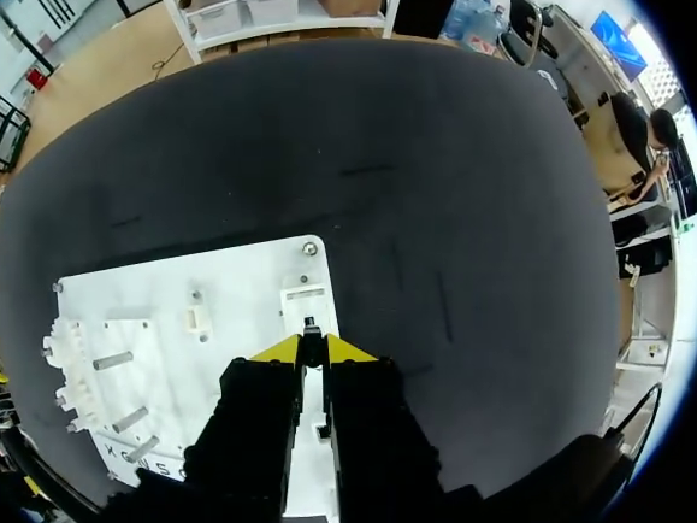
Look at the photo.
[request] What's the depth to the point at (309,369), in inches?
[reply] 6 in
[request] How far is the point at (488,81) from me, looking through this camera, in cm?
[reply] 22 cm
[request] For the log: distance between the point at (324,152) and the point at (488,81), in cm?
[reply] 24 cm
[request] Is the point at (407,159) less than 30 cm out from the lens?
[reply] yep
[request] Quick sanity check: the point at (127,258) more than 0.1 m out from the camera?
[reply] yep
